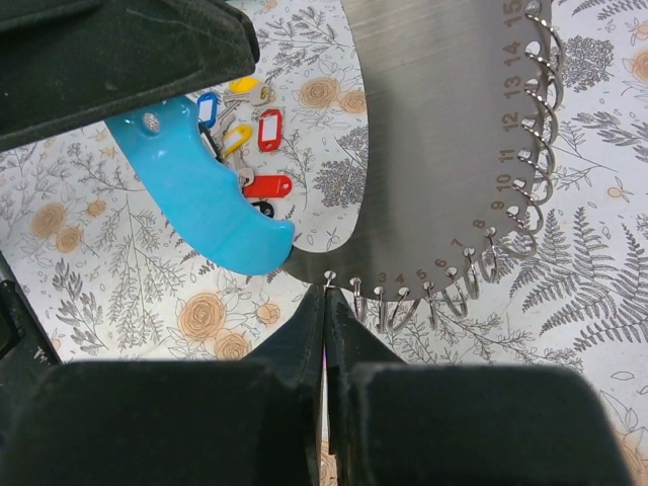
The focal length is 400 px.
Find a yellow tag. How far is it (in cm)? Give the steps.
Location: (239, 134)
Edges: (223, 146), (251, 127)
Span in pixels = √((251 − 223)² + (146 − 127)²) = 34 px
Real span ≈ 3.3 cm
Distance from the camera = focal length × real span / span in pixels = 400 × 3.3 / 34 = 38.8 cm
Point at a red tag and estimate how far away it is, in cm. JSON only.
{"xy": [270, 120], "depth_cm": 38.1}
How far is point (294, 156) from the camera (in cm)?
36.2
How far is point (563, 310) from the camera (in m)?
0.265
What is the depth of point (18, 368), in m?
0.336
